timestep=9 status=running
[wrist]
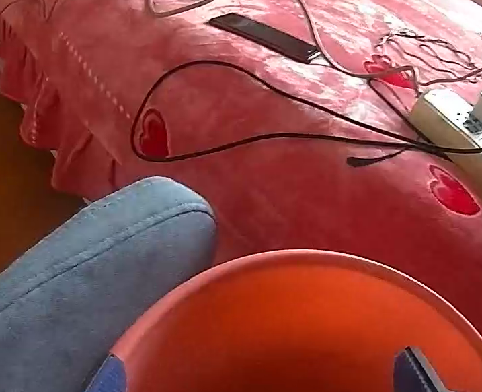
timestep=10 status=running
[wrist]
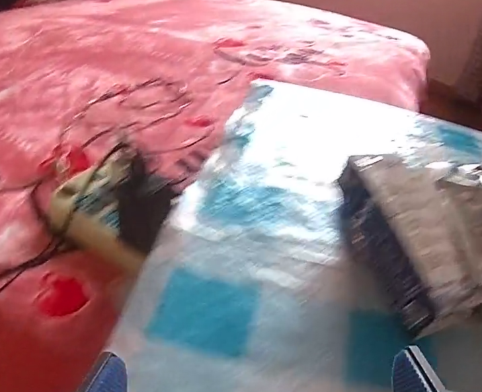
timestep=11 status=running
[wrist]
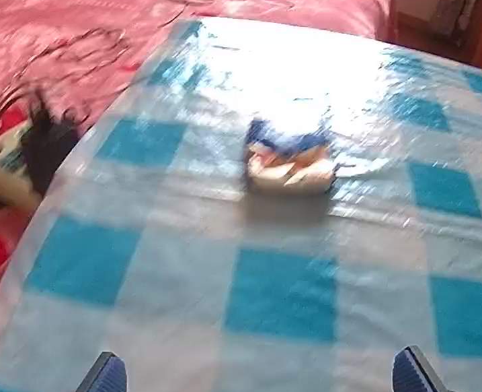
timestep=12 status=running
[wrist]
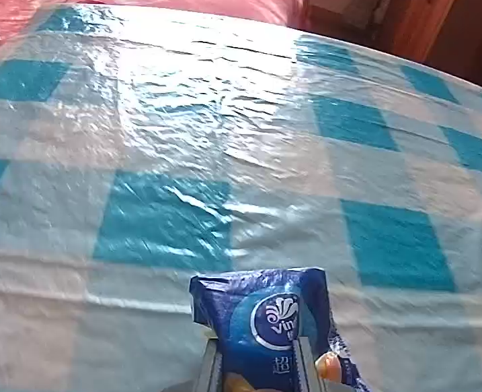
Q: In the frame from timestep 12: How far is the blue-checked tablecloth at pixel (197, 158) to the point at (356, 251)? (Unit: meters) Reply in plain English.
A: distance from the blue-checked tablecloth at pixel (197, 158) to the point at (356, 251) is roughly 0.092 metres
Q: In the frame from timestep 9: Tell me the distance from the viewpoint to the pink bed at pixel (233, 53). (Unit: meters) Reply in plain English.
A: From the lens, the pink bed at pixel (233, 53) is about 0.425 metres away.
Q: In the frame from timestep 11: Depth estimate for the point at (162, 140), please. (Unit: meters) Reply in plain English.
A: Looking through the camera, the point at (162, 140) is about 0.301 metres away.
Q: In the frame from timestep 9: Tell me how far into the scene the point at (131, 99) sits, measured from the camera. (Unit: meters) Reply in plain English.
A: Relative to the camera, the point at (131, 99) sits at a depth of 0.446 metres.
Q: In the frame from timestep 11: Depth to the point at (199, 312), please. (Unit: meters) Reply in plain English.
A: The point at (199, 312) is at a depth of 0.200 metres.
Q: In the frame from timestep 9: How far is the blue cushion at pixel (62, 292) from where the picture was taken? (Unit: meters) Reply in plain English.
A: In camera coordinates, the blue cushion at pixel (62, 292) has a depth of 0.205 metres.
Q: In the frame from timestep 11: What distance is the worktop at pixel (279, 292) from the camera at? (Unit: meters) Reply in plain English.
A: In camera coordinates, the worktop at pixel (279, 292) has a depth of 0.211 metres.
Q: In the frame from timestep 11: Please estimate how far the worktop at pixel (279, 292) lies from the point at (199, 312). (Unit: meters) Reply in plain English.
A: The worktop at pixel (279, 292) and the point at (199, 312) are 0.043 metres apart.
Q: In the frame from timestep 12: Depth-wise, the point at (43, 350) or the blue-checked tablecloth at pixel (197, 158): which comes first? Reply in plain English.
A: Between the point at (43, 350) and the blue-checked tablecloth at pixel (197, 158), the one closer to the camera is the point at (43, 350).
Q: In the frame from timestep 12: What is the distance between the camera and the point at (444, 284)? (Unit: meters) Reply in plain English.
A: The camera is separated from the point at (444, 284) by 0.182 metres.
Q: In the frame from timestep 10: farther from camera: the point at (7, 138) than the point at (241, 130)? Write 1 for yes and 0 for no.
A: 1
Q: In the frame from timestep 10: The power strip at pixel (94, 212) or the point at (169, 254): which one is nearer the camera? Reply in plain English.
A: Comparing the power strip at pixel (94, 212) with the point at (169, 254), the nearer to the camera is the point at (169, 254).
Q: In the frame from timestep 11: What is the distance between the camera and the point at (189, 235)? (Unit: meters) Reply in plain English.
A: The picture puts the point at (189, 235) at a depth of 0.236 metres.
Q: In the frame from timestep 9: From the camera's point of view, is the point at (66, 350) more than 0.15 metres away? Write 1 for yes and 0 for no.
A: 1
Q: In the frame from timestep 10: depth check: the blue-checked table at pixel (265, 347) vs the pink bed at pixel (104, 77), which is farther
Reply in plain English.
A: Depth comparison of the blue-checked table at pixel (265, 347) and the pink bed at pixel (104, 77): the farther is the pink bed.
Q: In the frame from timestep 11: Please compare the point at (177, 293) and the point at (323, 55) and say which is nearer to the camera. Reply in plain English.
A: The nearer to the camera, of the point at (177, 293) and the point at (323, 55), is the point at (177, 293).
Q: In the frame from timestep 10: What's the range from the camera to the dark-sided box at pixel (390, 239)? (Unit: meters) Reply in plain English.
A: The range from the camera to the dark-sided box at pixel (390, 239) is 0.246 metres.
